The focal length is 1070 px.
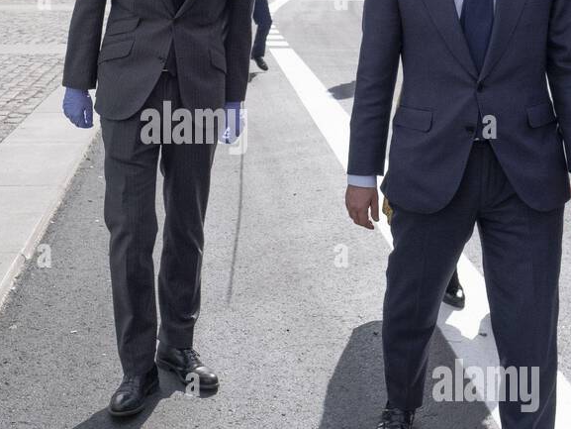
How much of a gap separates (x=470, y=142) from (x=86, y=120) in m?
1.38

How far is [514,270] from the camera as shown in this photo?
122 inches

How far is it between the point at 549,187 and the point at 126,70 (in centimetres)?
145

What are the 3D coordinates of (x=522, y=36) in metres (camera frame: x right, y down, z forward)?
(0.65, -0.49, 3.01)

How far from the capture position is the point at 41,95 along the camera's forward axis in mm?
10735

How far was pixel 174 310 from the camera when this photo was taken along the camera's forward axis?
12.9ft

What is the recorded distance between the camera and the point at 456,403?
3.81 metres

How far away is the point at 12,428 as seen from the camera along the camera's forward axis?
350cm

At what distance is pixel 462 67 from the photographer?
3.03 metres

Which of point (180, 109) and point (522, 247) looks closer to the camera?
point (522, 247)

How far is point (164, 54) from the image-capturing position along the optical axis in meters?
3.60

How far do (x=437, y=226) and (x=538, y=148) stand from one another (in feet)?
1.19

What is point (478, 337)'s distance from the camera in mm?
4404

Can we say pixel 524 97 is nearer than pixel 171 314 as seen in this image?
Yes

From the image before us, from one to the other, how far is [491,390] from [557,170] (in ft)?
3.73

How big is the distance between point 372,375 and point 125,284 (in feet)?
3.25

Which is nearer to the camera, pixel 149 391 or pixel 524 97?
pixel 524 97

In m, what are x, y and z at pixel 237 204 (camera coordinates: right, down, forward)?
(-0.30, -0.06, 6.70)

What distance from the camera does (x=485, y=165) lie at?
307 centimetres

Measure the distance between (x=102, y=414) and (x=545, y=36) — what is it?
1.88 meters

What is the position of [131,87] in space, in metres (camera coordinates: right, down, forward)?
(-0.52, -0.43, 3.59)
